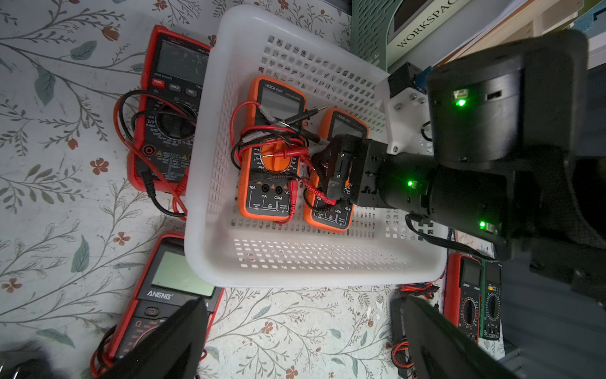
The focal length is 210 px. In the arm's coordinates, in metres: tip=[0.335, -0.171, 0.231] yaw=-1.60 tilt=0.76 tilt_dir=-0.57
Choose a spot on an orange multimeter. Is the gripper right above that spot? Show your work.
Orange multimeter: pixel (331, 220)
Going straight down, the gripper lands at: (247, 267)
Gap right in the picture ≈ 0.131 m
Gap up in the picture ≈ 0.042 m
Picture right, in the arm's axes = (cos(yaw), sin(yaw)) = (cos(-1.60), sin(-1.60)) = (-0.029, -1.000)
Picture up, in the arm's axes = (-sin(yaw), cos(yaw)) = (1.000, -0.029)
Move = gap right * picture right + gap up * picture up = 0.131 * (-0.029, -1.000) + 0.042 * (1.000, -0.029) = (0.038, -0.132) m
Goal = tip + move = (0.335, -0.171) + (0.038, -0.132) = (0.373, -0.303) m
Length of the move = sqrt(0.038^2 + (-0.132)^2) = 0.137 m
Lined up (within 0.02 m)? 0.137 >= 0.02, so no
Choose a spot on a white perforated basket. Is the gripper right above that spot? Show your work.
White perforated basket: pixel (238, 250)
Going straight down, the gripper lands at: (247, 267)
Gap right in the picture ≈ -0.001 m
Gap up in the picture ≈ 0.010 m
Picture right, in the arm's axes = (cos(yaw), sin(yaw)) = (cos(-1.60), sin(-1.60)) = (-0.029, -1.000)
Picture up, in the arm's axes = (-sin(yaw), cos(yaw)) = (1.000, -0.029)
Move = gap right * picture right + gap up * picture up = -0.001 * (-0.029, -1.000) + 0.010 * (1.000, -0.029) = (0.010, 0.001) m
Goal = tip + move = (0.335, -0.171) + (0.010, 0.001) = (0.345, -0.170) m
Length of the move = sqrt(0.010^2 + 0.001^2) = 0.010 m
Lined up (within 0.02 m)? 0.010 < 0.02, so yes
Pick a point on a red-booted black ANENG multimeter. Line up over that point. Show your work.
Red-booted black ANENG multimeter: pixel (169, 285)
Going straight down, the gripper lands at: (247, 267)
Gap right in the picture ≈ -0.067 m
Gap up in the picture ≈ -0.022 m
Picture right, in the arm's axes = (cos(yaw), sin(yaw)) = (cos(-1.60), sin(-1.60)) = (-0.029, -1.000)
Picture up, in the arm's axes = (-sin(yaw), cos(yaw)) = (1.000, -0.029)
Move = gap right * picture right + gap up * picture up = -0.067 * (-0.029, -1.000) + (-0.022) * (1.000, -0.029) = (-0.020, 0.068) m
Goal = tip + move = (0.335, -0.171) + (-0.020, 0.068) = (0.315, -0.103) m
Length of the move = sqrt((-0.020)^2 + 0.068^2) = 0.071 m
Lined up to begin with (within 0.02 m)? 0.071 >= 0.02, so no
